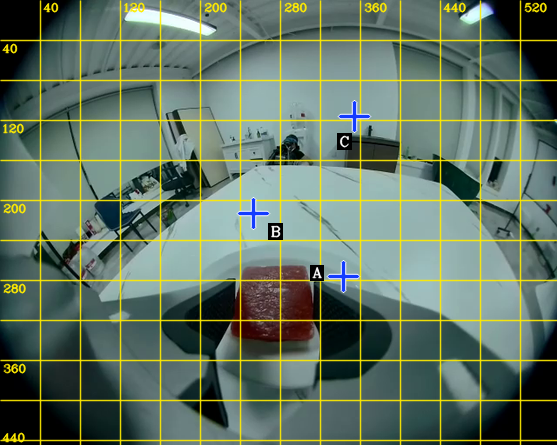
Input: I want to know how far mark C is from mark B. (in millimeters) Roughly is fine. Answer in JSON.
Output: {"answer_mm": 2646}
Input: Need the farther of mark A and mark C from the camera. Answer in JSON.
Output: {"answer": "mark C"}
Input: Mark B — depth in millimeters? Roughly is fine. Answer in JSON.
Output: {"answer_mm": 238}
